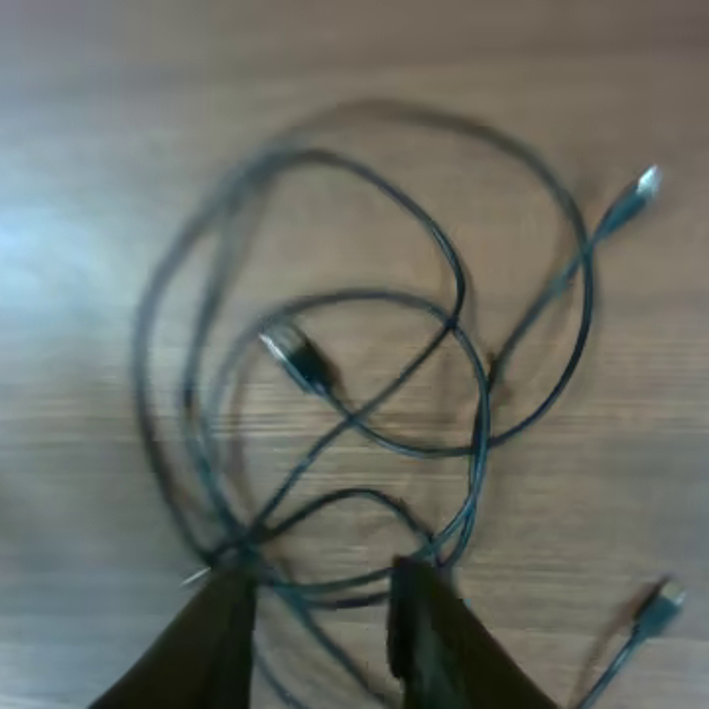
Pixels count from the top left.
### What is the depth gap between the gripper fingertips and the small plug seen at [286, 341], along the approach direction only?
7.1 in.

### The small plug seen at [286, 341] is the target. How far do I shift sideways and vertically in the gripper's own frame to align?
Left 0.8 in and down 1.5 in.

